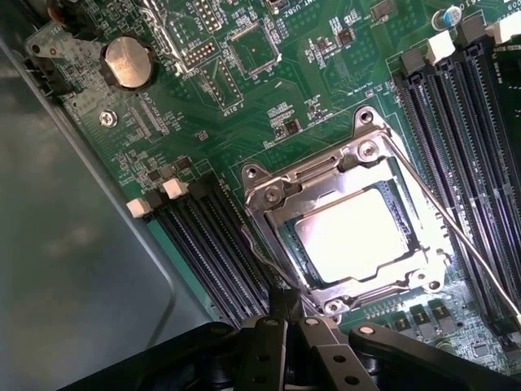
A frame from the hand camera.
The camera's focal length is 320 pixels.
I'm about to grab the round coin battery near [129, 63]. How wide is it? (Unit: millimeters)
The breadth of the round coin battery near [129, 63] is about 19 mm.
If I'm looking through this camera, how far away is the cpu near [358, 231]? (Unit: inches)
The depth of the cpu near [358, 231] is 5.9 in.
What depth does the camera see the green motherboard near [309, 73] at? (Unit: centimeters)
From the lens, the green motherboard near [309, 73] is about 13.3 cm away.
